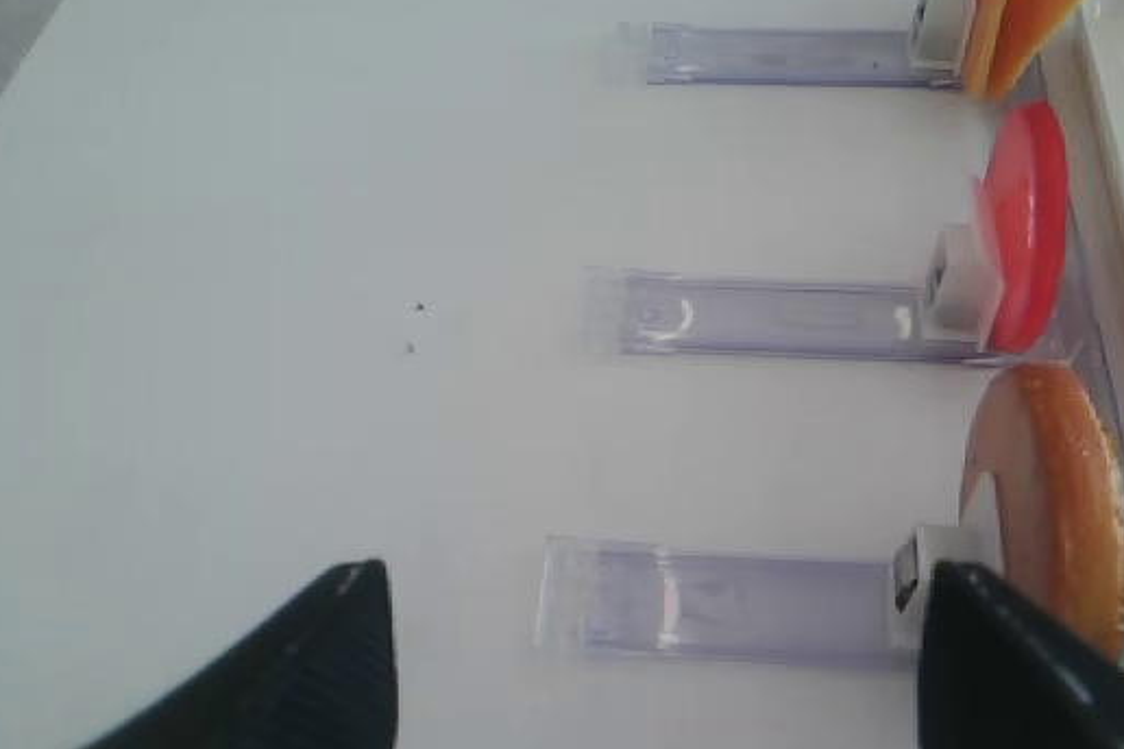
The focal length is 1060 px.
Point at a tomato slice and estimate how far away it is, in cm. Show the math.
Pixel: (1027, 175)
Endpoints: (1023, 108), (1030, 345)
Size in the image = sqrt((1030 - 1023)**2 + (345 - 108)**2) = 237 px
Real size ~ 7.6 cm
Depth = focal length * real size / size in the image = 1060 * 7.6 / 237 = 34.0 cm
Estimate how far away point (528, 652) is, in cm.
32.3
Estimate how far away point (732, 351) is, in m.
0.388
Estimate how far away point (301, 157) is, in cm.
45.4
